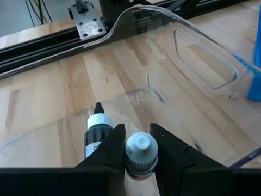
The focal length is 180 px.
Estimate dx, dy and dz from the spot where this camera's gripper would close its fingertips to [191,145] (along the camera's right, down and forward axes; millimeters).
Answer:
(60, 31, 80)

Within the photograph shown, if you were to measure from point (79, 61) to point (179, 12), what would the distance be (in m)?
0.221

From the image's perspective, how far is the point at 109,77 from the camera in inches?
10.95

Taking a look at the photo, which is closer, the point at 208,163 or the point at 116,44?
the point at 208,163

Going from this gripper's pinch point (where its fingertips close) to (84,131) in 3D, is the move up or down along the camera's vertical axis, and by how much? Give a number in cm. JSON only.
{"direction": "down", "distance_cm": 2.2}

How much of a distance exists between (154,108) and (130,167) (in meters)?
0.157

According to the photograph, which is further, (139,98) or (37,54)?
(37,54)

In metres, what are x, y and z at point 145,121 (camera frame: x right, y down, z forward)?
(0.018, 0.028, 0.217)

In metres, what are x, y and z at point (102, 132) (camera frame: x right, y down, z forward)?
(-0.028, 0.034, 0.173)

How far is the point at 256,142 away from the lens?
0.605ft

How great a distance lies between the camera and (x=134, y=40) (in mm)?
339

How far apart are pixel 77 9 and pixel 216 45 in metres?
0.309

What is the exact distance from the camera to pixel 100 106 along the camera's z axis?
220 mm

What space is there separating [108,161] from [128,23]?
0.320 metres

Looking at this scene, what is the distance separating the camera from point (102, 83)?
27.2 cm

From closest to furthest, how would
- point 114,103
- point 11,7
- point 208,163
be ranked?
1. point 208,163
2. point 114,103
3. point 11,7

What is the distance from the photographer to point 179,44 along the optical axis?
1.026 ft

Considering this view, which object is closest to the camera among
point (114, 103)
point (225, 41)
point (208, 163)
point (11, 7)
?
point (208, 163)

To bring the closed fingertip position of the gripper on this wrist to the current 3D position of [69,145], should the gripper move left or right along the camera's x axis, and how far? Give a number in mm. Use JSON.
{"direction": "left", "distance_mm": 78}

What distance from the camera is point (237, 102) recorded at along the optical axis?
22.0 centimetres

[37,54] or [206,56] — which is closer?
[206,56]

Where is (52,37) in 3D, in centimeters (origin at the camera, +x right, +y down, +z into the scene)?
(-16.0, -12.3, 35.3)

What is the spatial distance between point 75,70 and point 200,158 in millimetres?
273

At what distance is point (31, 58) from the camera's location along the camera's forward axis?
317 millimetres

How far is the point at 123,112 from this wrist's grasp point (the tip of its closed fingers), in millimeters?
120

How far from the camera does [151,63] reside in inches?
11.41

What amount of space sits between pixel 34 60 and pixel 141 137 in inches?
12.59
